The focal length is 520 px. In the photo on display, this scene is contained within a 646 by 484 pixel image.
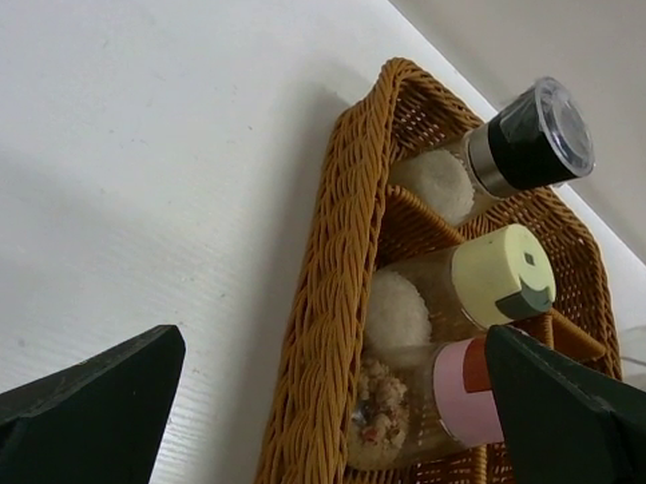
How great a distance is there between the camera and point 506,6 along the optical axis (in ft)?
1.756

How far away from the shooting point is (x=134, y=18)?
30.6 cm

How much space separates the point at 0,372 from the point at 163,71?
0.183 m

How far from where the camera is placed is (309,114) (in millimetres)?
375

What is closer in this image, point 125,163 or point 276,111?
point 125,163

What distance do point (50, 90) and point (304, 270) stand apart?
156 millimetres

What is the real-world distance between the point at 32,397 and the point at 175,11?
293mm

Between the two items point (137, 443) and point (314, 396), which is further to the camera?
point (314, 396)

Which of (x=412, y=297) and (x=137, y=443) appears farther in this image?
(x=412, y=297)

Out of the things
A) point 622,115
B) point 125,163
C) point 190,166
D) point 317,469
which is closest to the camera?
point 317,469

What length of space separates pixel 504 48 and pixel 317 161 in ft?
1.090

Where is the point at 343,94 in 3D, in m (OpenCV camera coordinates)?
(0.016, -0.113, 0.411)

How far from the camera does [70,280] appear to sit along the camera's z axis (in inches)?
8.97

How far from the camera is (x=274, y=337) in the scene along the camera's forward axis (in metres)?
0.284

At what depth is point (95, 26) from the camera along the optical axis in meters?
0.287

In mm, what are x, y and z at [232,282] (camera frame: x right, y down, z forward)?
(-48, 22, 280)

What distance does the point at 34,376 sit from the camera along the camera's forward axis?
0.205 metres

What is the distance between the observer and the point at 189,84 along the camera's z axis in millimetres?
313

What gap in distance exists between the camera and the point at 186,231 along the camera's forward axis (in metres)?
0.274

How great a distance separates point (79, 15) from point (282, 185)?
0.456 ft

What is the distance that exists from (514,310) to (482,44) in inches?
16.47

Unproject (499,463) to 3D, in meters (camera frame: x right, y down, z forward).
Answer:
(0.122, 0.153, 0.344)

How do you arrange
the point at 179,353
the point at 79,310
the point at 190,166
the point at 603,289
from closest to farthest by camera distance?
the point at 179,353, the point at 79,310, the point at 190,166, the point at 603,289
